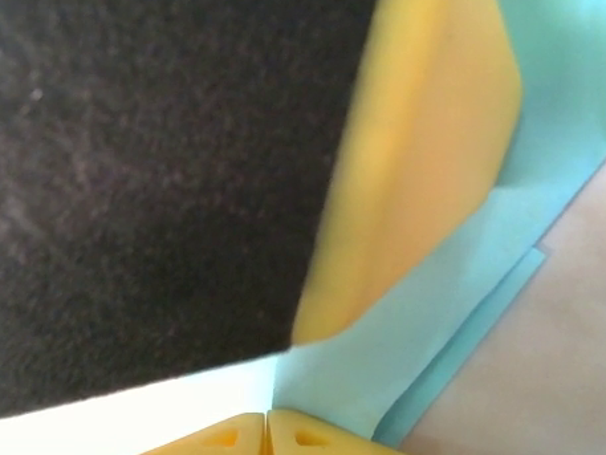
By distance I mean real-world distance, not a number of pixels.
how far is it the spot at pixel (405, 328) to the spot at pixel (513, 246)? 0.020 metres
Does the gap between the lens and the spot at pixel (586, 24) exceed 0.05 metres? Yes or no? yes
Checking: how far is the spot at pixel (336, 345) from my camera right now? 0.086 metres
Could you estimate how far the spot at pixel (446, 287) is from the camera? 0.076 metres
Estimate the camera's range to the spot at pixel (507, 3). 0.069 metres
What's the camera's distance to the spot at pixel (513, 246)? 0.072 metres
